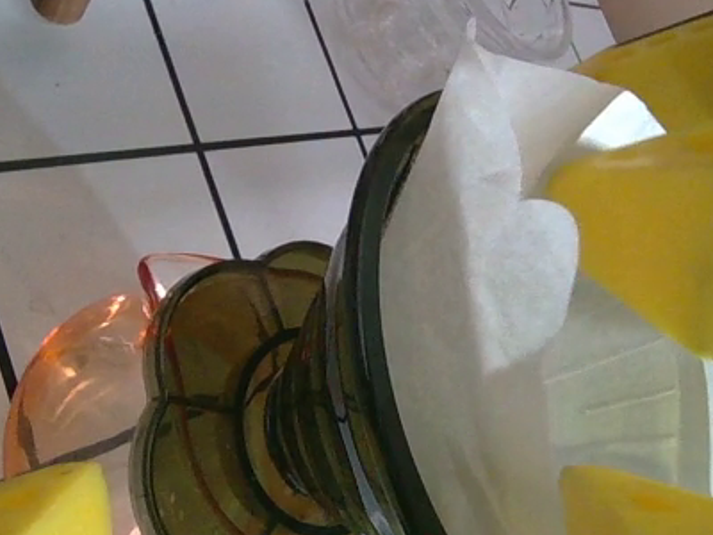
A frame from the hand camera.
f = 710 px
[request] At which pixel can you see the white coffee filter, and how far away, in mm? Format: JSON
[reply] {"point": [467, 327], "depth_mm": 87}
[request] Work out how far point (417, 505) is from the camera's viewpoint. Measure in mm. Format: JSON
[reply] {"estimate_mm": 87}
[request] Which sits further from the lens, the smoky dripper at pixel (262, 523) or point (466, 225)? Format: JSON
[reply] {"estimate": "smoky dripper at pixel (262, 523)"}
